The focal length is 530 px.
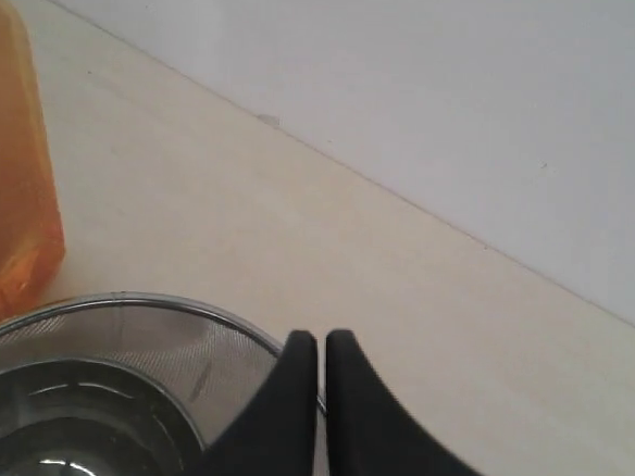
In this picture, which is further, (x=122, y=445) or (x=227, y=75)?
(x=227, y=75)

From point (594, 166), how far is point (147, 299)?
317 millimetres

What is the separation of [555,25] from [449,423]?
0.888 feet

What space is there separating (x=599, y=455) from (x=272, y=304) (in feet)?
0.866

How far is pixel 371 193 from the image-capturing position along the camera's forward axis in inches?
19.03

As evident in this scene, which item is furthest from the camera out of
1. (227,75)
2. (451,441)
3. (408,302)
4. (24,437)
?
(227,75)

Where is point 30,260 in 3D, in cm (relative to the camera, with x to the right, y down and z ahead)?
(-18.1, 1.4, 34.7)

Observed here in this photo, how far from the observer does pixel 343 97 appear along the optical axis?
17.30 inches

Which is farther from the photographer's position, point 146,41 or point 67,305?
point 146,41

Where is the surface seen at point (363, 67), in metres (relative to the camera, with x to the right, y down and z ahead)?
(0.036, -0.131, 0.411)

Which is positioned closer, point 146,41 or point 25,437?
point 25,437

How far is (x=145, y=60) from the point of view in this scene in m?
0.500

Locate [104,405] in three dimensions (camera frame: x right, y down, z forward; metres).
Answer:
(-0.102, 0.080, 0.263)

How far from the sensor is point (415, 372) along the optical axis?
1.291 ft

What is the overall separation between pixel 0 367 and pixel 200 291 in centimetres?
14.4

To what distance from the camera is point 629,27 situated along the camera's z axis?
1.021ft

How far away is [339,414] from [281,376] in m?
0.014

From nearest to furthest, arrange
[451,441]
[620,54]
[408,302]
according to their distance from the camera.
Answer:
[620,54]
[451,441]
[408,302]

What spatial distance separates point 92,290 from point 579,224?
1.201 feet

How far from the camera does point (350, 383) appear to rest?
92mm

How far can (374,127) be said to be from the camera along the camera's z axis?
17.63 inches

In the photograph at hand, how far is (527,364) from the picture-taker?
425mm

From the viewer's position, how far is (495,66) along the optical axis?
364 millimetres
